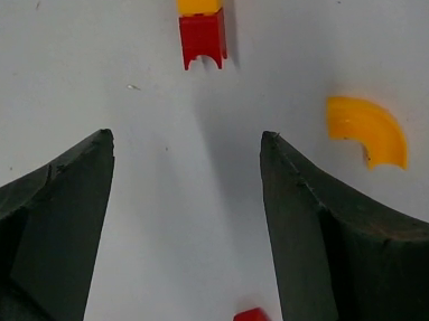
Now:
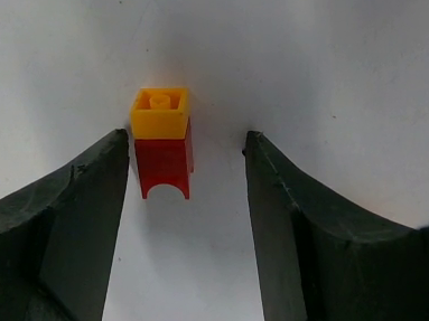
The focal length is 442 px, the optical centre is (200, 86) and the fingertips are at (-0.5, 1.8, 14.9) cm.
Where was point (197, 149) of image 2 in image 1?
[228, 32]
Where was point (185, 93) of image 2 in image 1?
out of view
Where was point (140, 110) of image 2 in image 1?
out of view
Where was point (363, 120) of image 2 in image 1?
[363, 3]
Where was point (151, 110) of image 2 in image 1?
out of view
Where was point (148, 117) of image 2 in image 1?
out of view
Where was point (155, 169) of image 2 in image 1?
[194, 43]
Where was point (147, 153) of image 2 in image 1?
[187, 30]
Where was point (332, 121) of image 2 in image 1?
[337, 6]
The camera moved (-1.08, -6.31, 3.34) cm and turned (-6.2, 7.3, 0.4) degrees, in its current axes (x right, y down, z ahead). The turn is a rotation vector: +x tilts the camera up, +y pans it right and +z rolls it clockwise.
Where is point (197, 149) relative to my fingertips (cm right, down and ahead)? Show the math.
Match in image 1: (228, 32)
Lens distortion: small
Without the rotation = (228, 32) rotated by (6.2, -7.3, -0.4) degrees = (171, -17)
Disparity in y = -17 − 149 = -166 px
Pixels from centre = -17 − 86 = -103 px
Depth = (focal length × move down − pixels from centre × move ahead) / disparity = (442 × (-6.31) − (-103) × 3.34) / (-166) = (-2789.02 − (-344.02)) / (-166) = -2445 / (-166) = 14.7 cm
Right of the camera = (x − centre x) × depth / focal length = (197 − 200) × 14.7 / 442 = -0.1 cm
Down from the camera = (y − centre y) × depth / focal length = (149 − 86) × 14.7 / 442 = 2.1 cm
From the fingertips = (right, down, depth) − fingertips = (-0.1, 2.1, 14.7) − (-0.5, 1.8, 14.9) = (0.4, 0.3, -0.2) cm
Is that point where the fingertips would close? yes
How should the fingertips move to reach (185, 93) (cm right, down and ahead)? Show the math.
Match in image 1: out of view, so can't triangulate
Depth ≈ 13.9 cm
Right of the camera = (x − centre x) × depth / focal length = (185 − 200) × 13.9 / 442 = -0.5 cm
Down from the camera = (y − centre y) × depth / focal length = (93 − 86) × 13.9 / 442 = 0.2 cm
From the fingertips = (right, down, depth) − fingertips = (-0.5, 0.2, 13.9) − (-0.5, 1.8, 14.9) = (0.0, -1.6, -1.0) cm
Is that point where the fingertips would close? no
